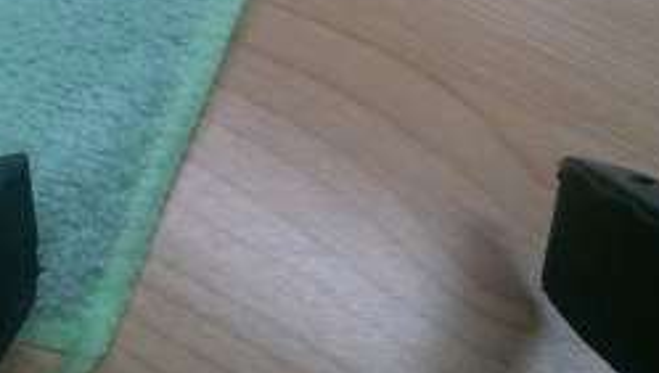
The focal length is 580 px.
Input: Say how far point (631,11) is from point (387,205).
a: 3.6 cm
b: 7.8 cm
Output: b
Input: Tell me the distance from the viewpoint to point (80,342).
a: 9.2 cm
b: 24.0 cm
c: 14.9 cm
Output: a
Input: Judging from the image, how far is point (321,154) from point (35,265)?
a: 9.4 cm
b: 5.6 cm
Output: b
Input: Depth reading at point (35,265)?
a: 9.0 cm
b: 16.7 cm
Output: a
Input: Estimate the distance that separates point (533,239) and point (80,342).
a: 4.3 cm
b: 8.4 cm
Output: b
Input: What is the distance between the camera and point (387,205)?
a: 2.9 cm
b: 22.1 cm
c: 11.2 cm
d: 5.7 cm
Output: c
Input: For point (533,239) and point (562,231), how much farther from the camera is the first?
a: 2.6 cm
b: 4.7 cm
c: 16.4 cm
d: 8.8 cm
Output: a
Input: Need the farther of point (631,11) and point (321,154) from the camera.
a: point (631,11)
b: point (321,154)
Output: a
